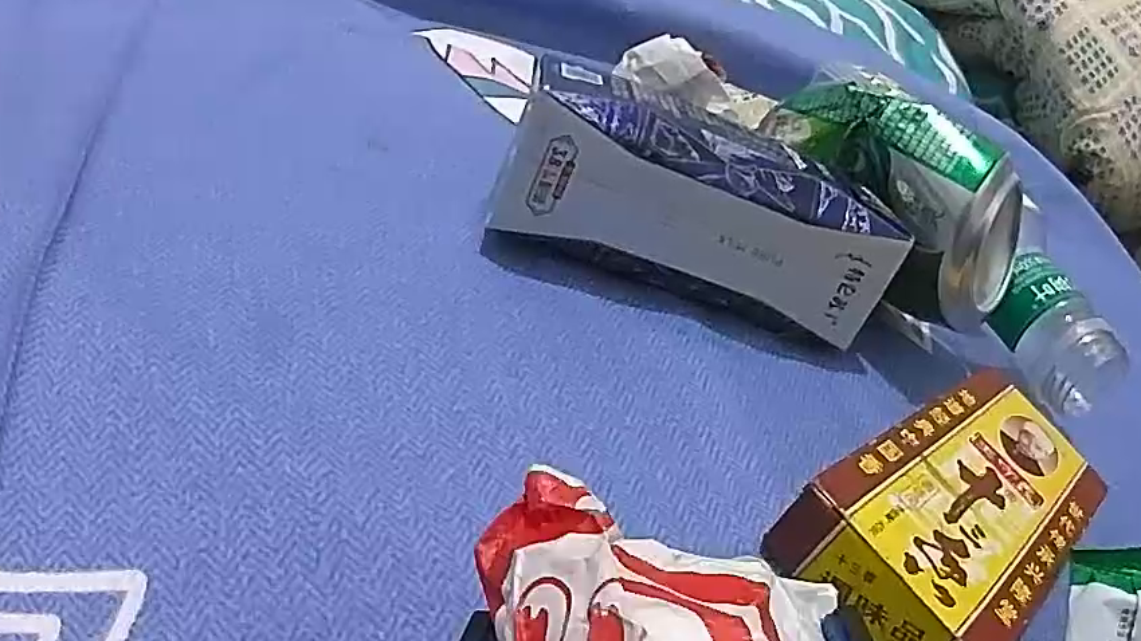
> What's the distance from my viewpoint to the patterned pillow at pixel (1079, 31), in centimetres?
64.4 cm
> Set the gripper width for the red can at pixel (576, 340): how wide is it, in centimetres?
not in view
> Estimate depth: the blue cloth at pixel (19, 205). Answer in centimetres.
15.8 cm
